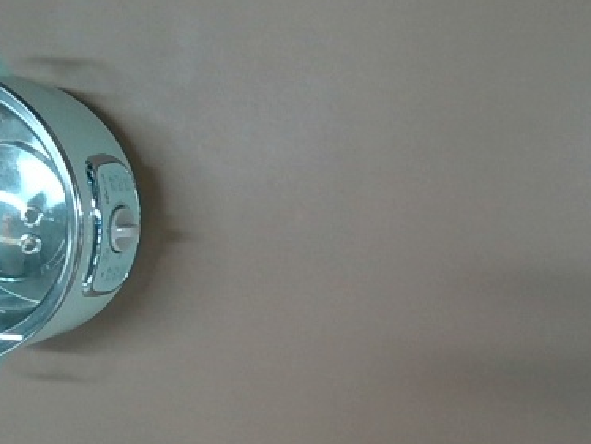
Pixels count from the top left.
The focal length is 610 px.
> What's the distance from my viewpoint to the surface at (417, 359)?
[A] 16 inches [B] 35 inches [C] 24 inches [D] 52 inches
[C] 24 inches
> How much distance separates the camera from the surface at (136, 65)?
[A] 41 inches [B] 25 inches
[B] 25 inches
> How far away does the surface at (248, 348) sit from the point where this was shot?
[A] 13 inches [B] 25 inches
[B] 25 inches
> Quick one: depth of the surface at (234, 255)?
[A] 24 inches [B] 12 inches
[A] 24 inches
